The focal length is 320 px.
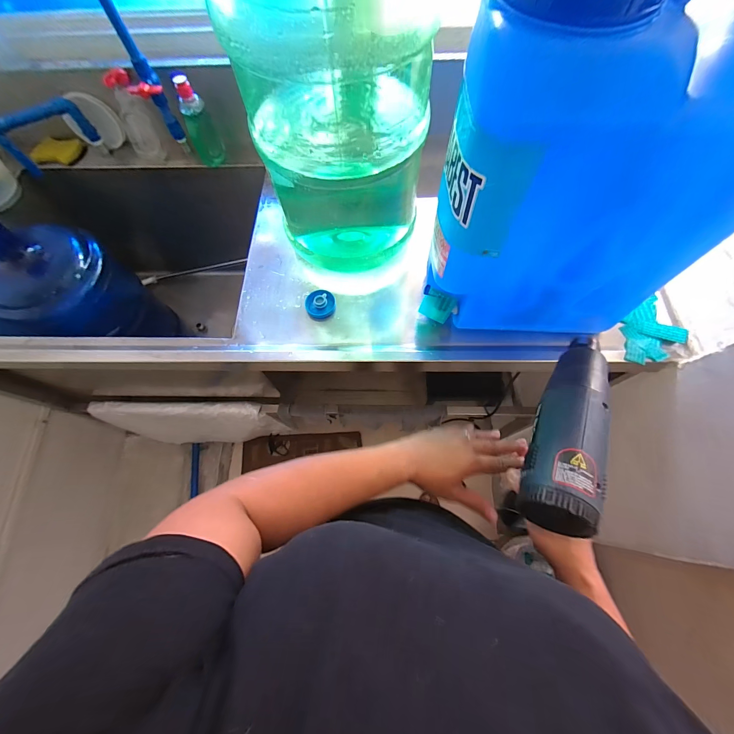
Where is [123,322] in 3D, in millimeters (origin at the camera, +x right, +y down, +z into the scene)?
(-574, -104, 762)

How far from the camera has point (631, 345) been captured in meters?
0.543

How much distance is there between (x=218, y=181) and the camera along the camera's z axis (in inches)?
42.80

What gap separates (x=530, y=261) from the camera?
1.260ft

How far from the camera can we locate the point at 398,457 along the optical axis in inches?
15.05

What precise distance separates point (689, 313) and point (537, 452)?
454 mm

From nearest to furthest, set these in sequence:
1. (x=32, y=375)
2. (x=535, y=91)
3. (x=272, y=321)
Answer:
(x=535, y=91)
(x=272, y=321)
(x=32, y=375)

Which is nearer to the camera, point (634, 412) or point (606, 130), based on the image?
point (606, 130)

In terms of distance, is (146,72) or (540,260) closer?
(540,260)

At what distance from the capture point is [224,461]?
4.340 ft

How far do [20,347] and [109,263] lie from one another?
0.247m

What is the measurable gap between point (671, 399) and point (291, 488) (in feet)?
2.087

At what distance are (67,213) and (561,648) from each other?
1258 mm

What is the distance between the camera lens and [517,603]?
0.189m

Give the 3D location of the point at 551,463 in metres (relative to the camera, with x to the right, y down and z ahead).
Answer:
(0.182, 0.095, 0.311)

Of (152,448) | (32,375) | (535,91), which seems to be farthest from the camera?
(152,448)

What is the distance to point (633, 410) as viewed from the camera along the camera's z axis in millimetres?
610

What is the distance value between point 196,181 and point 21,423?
84.5 centimetres

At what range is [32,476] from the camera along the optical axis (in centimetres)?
84.4

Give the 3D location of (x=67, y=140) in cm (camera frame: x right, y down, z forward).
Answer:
(-70.9, -53.4, 76.8)

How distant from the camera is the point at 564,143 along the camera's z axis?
0.872 ft

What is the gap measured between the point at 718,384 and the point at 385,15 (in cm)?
75.2

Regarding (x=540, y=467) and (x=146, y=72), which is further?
(x=146, y=72)
